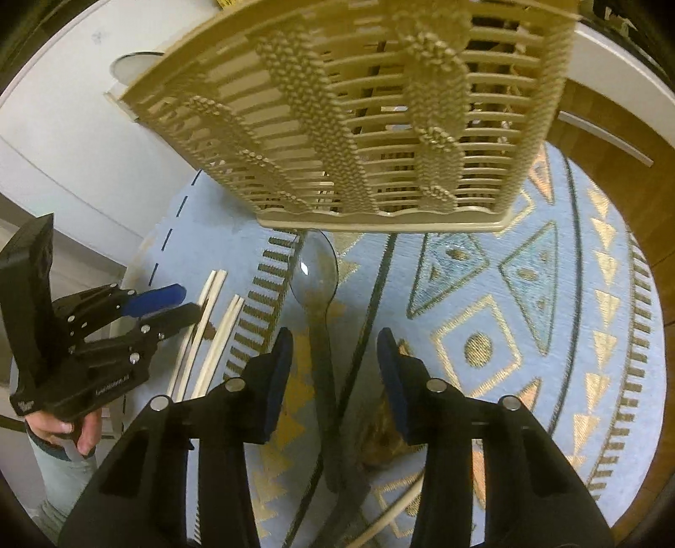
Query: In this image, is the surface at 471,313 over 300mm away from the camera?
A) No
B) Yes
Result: A
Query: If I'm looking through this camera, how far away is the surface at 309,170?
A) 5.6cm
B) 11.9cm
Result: B
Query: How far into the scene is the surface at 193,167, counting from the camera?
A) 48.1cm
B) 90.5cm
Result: A
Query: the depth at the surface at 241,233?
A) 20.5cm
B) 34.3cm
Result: A
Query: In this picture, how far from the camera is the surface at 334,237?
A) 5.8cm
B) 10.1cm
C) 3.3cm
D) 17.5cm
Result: D
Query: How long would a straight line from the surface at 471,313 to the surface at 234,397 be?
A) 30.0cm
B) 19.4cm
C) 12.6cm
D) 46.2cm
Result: C
